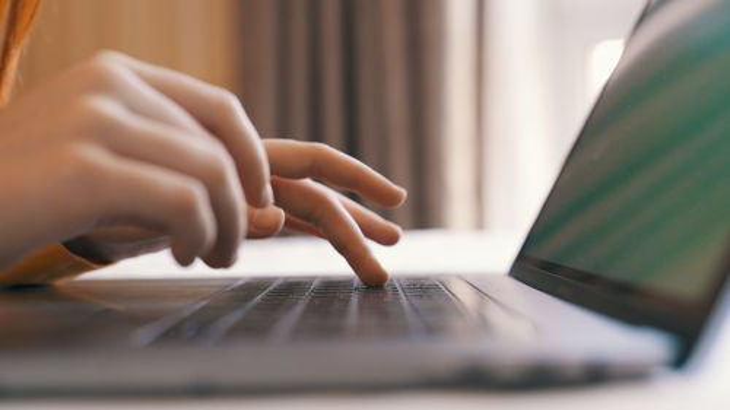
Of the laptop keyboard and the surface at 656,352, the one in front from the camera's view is the surface at 656,352.
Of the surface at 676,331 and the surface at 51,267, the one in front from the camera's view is the surface at 676,331.
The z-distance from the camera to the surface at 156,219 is 28.0 centimetres.
